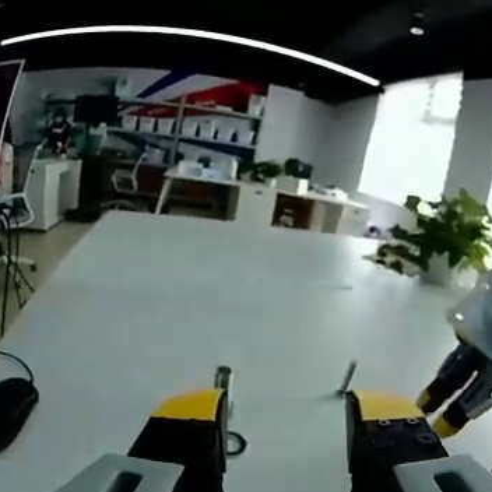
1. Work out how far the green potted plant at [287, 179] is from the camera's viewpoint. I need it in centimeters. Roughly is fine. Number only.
332
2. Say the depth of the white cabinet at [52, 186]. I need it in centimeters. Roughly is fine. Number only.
254
